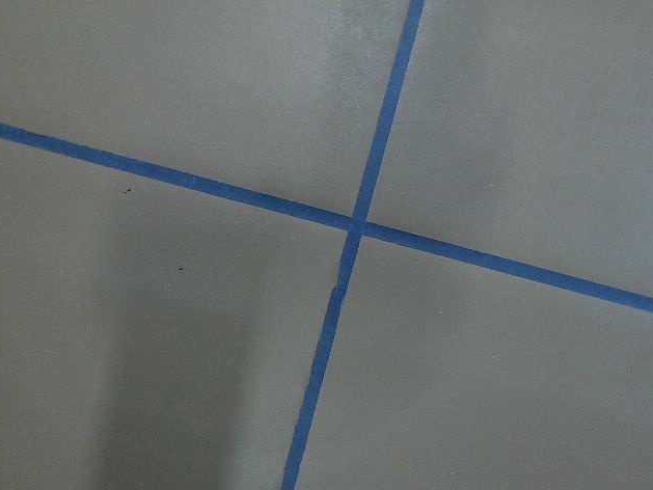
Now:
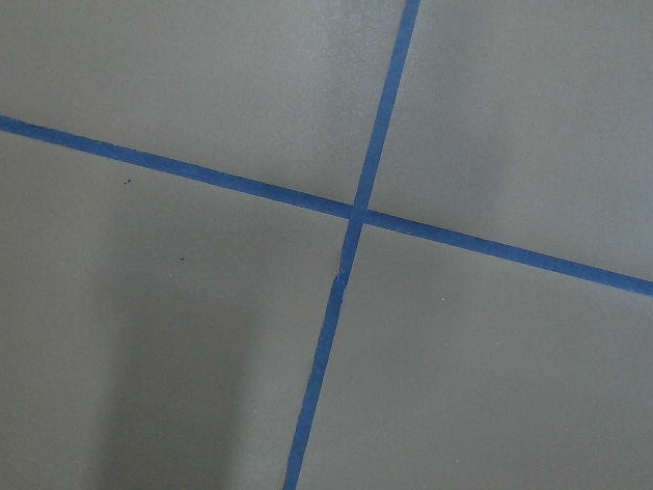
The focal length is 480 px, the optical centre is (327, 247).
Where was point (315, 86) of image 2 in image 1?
[315, 98]
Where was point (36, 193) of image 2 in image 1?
[36, 201]
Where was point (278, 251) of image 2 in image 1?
[277, 262]
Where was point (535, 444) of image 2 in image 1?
[530, 457]
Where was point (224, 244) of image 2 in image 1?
[223, 254]
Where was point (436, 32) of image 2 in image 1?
[437, 45]
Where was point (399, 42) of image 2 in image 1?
[399, 54]
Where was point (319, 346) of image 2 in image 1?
[316, 357]
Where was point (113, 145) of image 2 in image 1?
[113, 155]
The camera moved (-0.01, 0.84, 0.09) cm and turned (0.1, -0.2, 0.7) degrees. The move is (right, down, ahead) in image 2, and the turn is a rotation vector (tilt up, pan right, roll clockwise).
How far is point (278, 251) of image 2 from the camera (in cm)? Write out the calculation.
Match in image 1: (277, 262)
Lens distortion: small
With the camera's turn undone = (277, 262) rotated by (-0.1, 0.2, -0.7) degrees = (279, 263)
Shift in y = 263 - 251 = 12 px
Pixels from centre = 263 - 247 = 16 px
Depth = (focal length · move down - pixels from centre · move ahead) / shift = (480 · 0.84 - 16 · 0.09) / 12 = (403.2 - 1.44) / 12 = 401.76 / 12 = 33.5 cm
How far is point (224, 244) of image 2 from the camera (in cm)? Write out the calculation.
Match in image 1: (223, 254)
Lens distortion: small
With the camera's turn undone = (223, 254) rotated by (-0.1, 0.2, -0.7) degrees = (225, 256)
Shift in y = 256 - 244 = 12 px
Pixels from centre = 256 - 247 = 9 px
Depth = (focal length · move down - pixels from centre · move ahead) / shift = (480 · 0.84 - 9 · 0.09) / 12 = (403.2 - 0.81) / 12 = 402.39 / 12 = 33.5 cm
